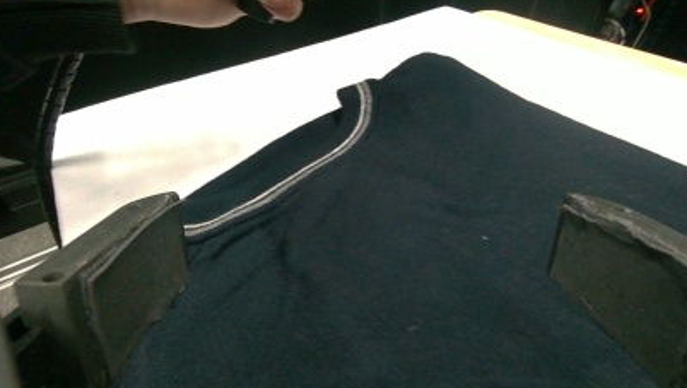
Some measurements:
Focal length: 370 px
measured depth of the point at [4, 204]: 1110 mm.
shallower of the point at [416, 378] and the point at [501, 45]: The point at [416, 378].
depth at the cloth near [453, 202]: 221 mm.
